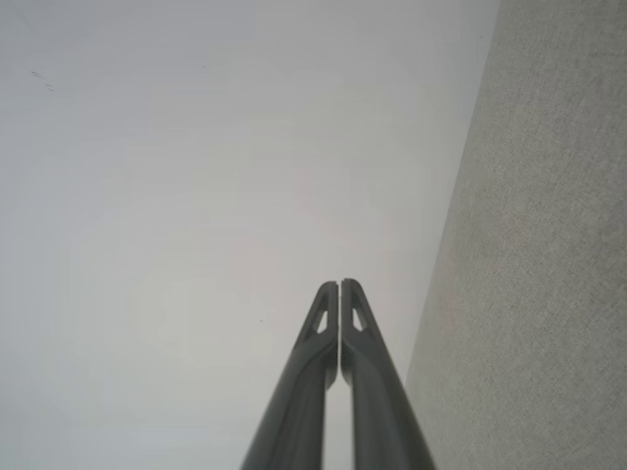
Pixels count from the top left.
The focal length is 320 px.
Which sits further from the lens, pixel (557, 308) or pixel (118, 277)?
Pixel (118, 277)
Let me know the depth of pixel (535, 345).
21 centimeters
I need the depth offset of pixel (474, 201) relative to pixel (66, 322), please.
-34 centimeters
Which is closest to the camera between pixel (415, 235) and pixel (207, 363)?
Pixel (415, 235)
